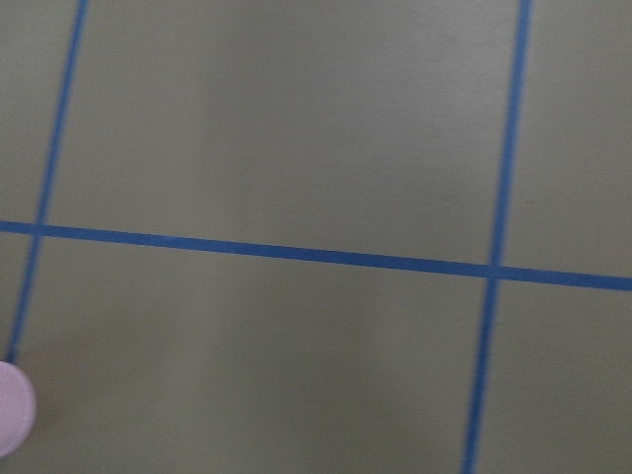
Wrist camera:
the spot at pixel column 544, row 267 depth value: 13.7 inches
distance camera to the spot at pixel column 526, row 302: 13.6 inches
the spot at pixel column 35, row 264 depth estimate: 15.6 inches
the spot at pixel column 270, row 287 depth value: 14.6 inches
lens-to-spot at pixel column 493, row 189 distance: 14.1 inches
